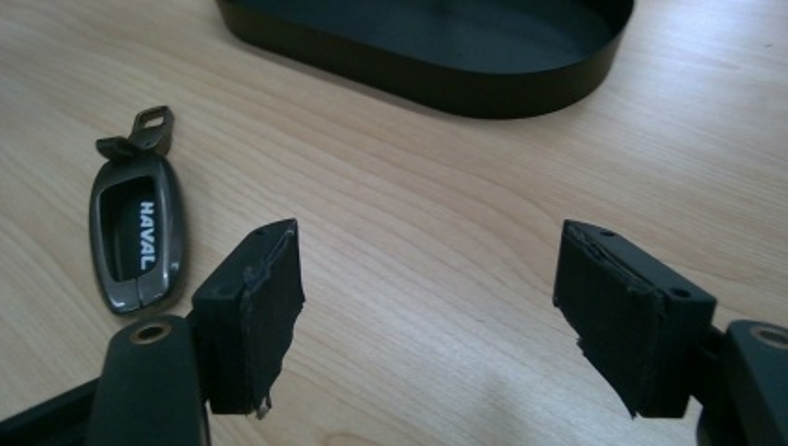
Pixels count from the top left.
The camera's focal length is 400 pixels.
Straight-line distance, the black tray at (x=499, y=60) to the glossy HAVAL car key fob at (x=138, y=225): 9 inches.
When the glossy HAVAL car key fob at (x=138, y=225) and the black tray at (x=499, y=60) are compared by distance to the camera, the closer is the glossy HAVAL car key fob.
